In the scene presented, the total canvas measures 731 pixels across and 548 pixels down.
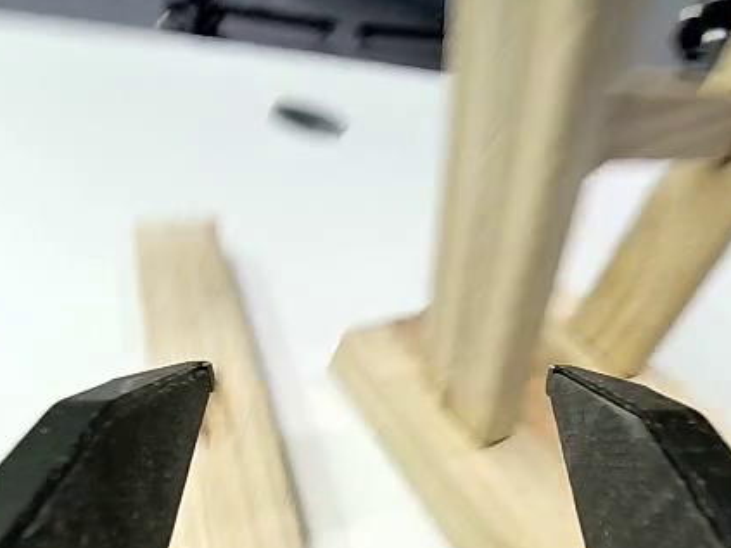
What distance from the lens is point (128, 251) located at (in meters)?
0.251

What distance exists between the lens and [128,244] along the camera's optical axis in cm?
25.6

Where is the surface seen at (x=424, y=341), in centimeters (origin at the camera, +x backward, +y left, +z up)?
(-21.4, -2.4, -2.8)

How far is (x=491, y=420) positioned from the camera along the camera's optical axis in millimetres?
174

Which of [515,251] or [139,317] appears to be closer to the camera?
[515,251]

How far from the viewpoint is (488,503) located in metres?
0.162

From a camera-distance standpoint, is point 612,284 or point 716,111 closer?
point 716,111

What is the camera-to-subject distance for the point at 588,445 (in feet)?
0.260

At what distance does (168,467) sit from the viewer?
83mm

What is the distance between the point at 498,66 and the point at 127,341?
0.169m

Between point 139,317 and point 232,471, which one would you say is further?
point 139,317

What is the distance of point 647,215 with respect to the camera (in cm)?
22.4

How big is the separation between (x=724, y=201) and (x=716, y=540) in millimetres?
191

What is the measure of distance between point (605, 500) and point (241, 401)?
135 millimetres

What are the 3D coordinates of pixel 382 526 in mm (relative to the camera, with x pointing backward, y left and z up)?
(-176, -6, -89)

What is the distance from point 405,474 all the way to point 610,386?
0.412 feet

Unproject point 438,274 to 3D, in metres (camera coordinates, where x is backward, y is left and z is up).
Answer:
(-0.175, -0.024, 0.000)

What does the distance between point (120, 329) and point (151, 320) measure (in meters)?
0.025

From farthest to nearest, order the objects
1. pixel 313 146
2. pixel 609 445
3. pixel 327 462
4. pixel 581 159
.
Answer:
pixel 313 146
pixel 327 462
pixel 581 159
pixel 609 445

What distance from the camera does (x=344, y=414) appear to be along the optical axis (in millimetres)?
210

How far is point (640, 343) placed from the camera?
231 millimetres

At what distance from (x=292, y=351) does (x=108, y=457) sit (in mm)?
164

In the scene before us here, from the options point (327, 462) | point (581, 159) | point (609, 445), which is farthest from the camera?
point (327, 462)
